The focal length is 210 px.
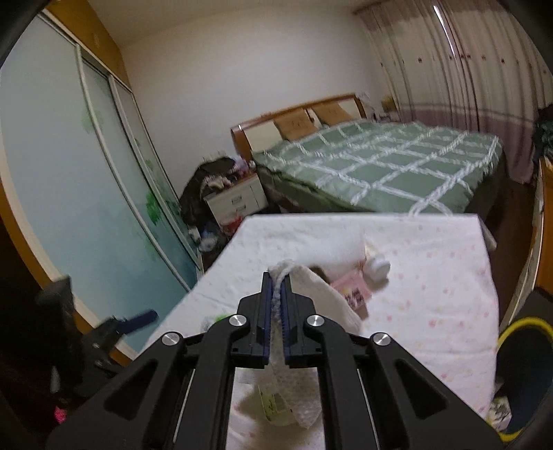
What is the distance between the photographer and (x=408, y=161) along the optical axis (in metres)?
1.087

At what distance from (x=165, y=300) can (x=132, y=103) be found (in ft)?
6.577

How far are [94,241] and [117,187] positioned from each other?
1.311 feet

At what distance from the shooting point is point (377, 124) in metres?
2.172

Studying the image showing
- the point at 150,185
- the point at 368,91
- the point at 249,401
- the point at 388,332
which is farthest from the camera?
the point at 368,91

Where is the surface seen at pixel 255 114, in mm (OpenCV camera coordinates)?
(-218, -1288, 2210)

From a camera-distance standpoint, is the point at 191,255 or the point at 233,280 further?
the point at 191,255

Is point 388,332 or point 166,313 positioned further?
point 166,313

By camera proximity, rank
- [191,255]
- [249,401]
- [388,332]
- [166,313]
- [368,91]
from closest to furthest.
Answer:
[249,401] → [388,332] → [166,313] → [191,255] → [368,91]

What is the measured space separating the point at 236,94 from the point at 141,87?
3.668 feet

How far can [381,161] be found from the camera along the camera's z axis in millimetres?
1216

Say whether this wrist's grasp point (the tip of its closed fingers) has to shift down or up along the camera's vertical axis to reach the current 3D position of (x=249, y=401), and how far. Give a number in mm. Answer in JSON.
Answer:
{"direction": "down", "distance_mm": 203}

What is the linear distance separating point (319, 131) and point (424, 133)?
119.6 centimetres

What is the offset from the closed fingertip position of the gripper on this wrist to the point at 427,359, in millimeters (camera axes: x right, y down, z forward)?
(197, 135, 50)

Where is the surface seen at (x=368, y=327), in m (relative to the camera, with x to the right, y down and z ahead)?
(0.136, 0.147, 0.263)

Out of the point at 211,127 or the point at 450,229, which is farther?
the point at 211,127

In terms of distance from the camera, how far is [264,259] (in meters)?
0.486

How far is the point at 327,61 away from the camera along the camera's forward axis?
2.185 meters

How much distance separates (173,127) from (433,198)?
2.350m

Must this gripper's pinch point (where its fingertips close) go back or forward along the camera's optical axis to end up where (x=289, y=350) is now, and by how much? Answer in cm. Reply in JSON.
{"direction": "back", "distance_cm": 5.8}

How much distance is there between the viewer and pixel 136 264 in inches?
27.60

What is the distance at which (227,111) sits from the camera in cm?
209.2

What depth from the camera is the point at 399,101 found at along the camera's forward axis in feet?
7.760

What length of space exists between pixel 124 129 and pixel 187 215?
1086 millimetres

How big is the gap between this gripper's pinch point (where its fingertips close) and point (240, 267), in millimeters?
373

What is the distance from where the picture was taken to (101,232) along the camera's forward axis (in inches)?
21.05

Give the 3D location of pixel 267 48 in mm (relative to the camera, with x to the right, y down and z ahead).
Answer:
(-87, -2162, 1916)
